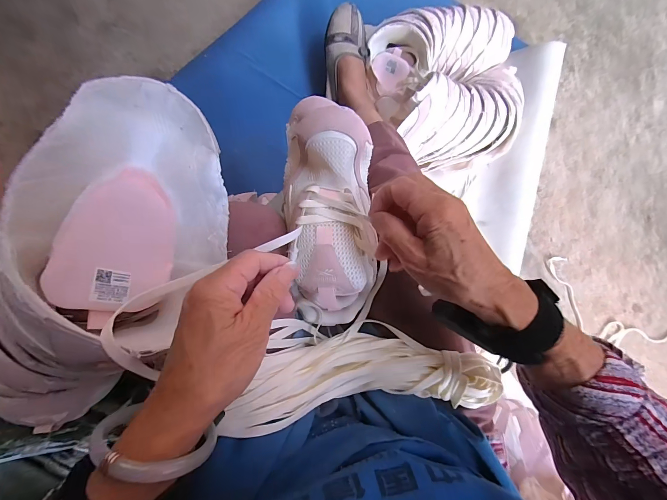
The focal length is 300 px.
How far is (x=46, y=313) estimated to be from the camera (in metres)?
0.18

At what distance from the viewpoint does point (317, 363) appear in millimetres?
310

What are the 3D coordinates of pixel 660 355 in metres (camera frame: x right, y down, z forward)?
(0.954, 0.310, 0.894)

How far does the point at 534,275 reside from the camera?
79.6 centimetres

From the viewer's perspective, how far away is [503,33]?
65.2 centimetres

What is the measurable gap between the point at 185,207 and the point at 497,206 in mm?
701

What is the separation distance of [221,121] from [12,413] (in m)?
0.53

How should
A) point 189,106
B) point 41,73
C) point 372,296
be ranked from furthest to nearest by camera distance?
point 41,73
point 372,296
point 189,106

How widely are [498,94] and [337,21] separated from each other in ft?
1.13

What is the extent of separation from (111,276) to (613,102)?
1.32 m

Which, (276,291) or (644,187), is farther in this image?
(644,187)

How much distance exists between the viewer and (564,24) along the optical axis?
2.934ft

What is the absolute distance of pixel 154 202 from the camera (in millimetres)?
259

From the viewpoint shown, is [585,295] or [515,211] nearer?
[515,211]

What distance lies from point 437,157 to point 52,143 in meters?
0.59

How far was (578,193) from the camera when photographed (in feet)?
2.81

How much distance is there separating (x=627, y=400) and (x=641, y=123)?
1166 mm

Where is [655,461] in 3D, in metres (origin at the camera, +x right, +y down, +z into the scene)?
(0.206, 0.136, 0.196)

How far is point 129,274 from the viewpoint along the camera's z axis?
0.795 ft

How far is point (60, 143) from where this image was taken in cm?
19.0

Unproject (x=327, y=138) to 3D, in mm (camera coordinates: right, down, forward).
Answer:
(-5, -104, 285)

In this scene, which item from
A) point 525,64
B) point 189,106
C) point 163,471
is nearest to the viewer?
point 163,471

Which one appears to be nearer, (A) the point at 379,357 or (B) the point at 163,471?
(B) the point at 163,471
